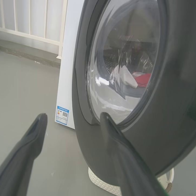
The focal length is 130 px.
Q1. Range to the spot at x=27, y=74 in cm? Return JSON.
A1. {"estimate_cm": 107}

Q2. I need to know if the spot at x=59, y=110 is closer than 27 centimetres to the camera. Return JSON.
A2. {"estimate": false}

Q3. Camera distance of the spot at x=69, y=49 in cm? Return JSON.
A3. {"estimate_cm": 50}

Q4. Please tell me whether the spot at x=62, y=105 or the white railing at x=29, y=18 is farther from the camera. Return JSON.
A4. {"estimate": "white railing at x=29, y=18"}

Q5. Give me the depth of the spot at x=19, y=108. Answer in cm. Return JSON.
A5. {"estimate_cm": 74}

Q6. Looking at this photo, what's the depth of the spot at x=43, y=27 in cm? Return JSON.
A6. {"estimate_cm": 110}

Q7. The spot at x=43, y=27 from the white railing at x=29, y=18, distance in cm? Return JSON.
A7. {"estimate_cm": 14}

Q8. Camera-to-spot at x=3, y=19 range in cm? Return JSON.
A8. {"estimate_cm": 109}

